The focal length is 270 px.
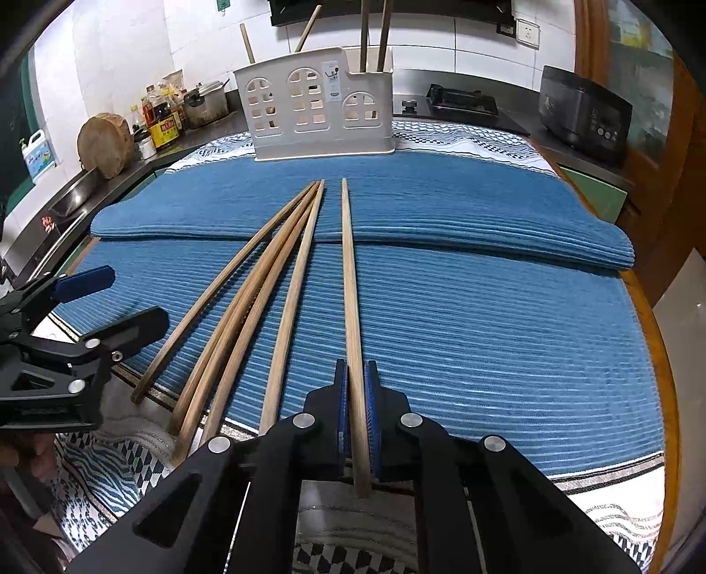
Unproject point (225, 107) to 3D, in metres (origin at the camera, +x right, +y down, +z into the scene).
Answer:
(-0.551, -0.843, 0.866)

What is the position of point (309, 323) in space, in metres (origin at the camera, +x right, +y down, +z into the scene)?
(-0.024, 0.013, 0.155)

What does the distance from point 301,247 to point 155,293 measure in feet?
0.45

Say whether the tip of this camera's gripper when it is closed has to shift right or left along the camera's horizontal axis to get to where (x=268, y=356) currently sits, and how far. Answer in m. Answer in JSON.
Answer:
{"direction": "left", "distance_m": 0.047}

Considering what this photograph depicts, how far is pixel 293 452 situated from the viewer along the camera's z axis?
0.211 ft

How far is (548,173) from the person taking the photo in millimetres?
259

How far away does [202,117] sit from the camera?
81.4 centimetres

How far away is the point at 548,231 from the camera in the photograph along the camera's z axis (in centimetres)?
16.3

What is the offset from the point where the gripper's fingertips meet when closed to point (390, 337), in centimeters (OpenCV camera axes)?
(2.0, -1.6, 1.5)

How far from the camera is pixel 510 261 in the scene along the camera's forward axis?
173mm

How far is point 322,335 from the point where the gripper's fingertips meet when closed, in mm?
32

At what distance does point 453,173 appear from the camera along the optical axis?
252mm

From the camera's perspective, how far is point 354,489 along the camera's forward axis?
96 mm

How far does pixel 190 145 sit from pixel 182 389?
2.876ft

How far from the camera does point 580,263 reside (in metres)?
0.16

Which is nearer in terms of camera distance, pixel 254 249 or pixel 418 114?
pixel 254 249

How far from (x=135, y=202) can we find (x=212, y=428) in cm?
42.1

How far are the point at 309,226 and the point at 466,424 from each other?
0.17 meters

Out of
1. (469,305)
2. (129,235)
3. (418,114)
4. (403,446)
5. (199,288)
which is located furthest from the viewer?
(418,114)

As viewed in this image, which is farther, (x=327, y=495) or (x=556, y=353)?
(x=556, y=353)

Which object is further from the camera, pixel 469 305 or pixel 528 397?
pixel 469 305

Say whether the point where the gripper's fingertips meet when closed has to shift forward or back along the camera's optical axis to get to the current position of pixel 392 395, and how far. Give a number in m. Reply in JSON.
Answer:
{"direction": "back", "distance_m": 0.035}

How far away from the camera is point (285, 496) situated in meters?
0.05

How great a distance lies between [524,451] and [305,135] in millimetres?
362

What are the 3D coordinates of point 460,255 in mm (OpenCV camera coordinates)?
(77, -32, 180)

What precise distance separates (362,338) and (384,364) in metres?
0.02

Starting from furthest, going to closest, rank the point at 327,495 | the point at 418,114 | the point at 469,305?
the point at 418,114
the point at 469,305
the point at 327,495
